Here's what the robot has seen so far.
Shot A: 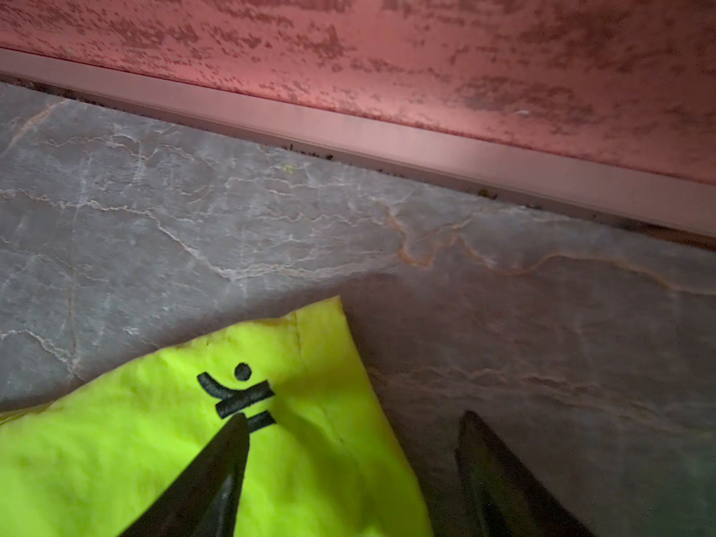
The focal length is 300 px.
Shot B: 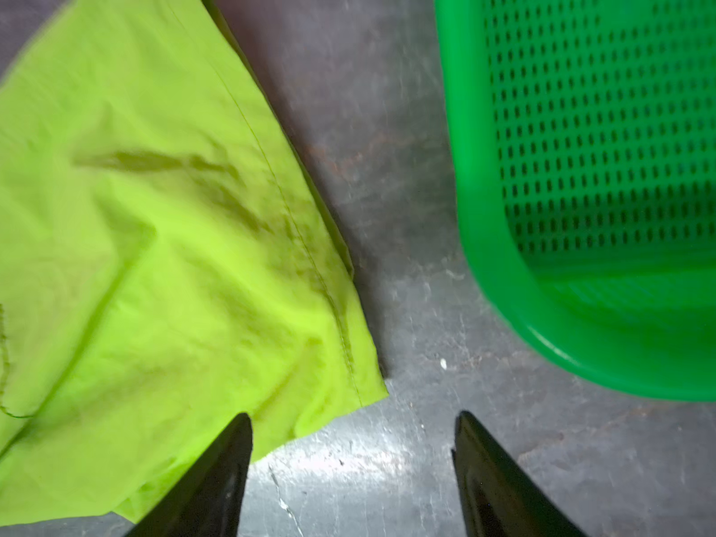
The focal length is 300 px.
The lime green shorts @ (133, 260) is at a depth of 19.3 centimeters.
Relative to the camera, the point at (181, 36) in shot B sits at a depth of 18.1 centimeters.
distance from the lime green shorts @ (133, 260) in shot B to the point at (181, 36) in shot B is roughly 13.7 centimeters
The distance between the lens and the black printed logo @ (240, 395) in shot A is 10.7 centimeters.
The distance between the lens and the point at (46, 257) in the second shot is 20.2 centimeters.
